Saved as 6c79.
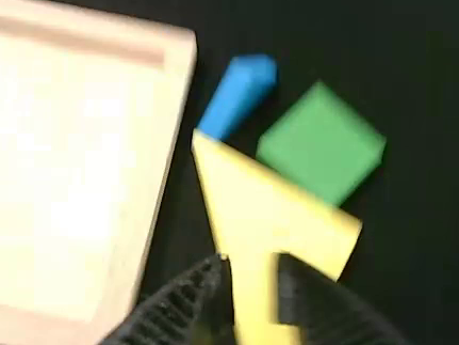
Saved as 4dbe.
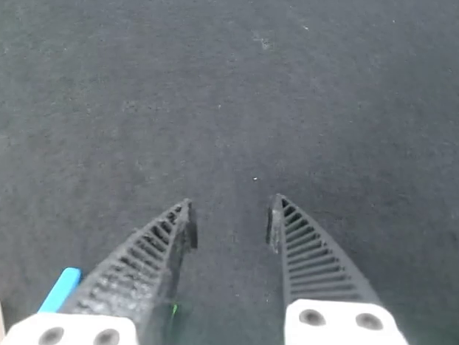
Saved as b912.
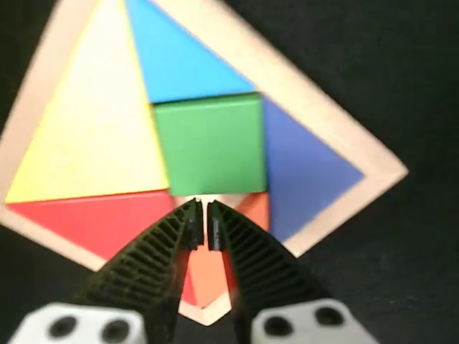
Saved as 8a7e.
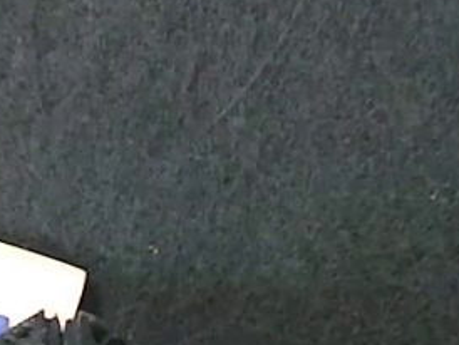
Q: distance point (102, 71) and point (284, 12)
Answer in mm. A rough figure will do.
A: 33 millimeters
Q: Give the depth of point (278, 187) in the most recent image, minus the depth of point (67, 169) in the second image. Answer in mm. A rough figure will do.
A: -48 millimeters
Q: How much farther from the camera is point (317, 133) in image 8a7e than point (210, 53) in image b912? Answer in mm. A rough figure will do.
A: 33 millimeters
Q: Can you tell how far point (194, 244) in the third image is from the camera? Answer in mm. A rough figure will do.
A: 119 millimeters
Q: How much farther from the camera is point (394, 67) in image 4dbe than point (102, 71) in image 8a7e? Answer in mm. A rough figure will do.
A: 53 millimeters
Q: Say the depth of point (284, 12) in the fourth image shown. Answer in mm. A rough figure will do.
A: 137 millimeters
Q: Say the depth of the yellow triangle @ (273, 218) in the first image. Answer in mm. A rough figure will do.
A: 172 millimeters
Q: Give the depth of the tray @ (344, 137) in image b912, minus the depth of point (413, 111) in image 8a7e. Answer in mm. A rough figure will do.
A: -23 millimeters
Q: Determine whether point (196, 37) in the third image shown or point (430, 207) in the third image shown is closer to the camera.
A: point (196, 37) in the third image shown
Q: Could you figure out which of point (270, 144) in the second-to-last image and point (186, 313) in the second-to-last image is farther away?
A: point (186, 313) in the second-to-last image
